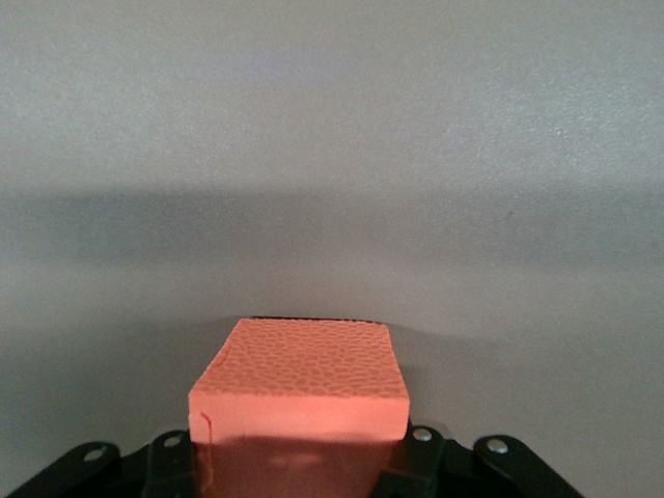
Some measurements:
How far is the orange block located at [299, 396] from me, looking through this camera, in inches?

~4.1 inches

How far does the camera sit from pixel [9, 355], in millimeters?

~173 millimeters

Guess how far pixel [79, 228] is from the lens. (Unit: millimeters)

~161 millimeters

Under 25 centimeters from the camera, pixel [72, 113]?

yep

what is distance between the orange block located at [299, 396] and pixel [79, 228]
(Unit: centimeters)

~11.9 centimeters

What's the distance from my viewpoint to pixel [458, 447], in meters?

~0.115 meters

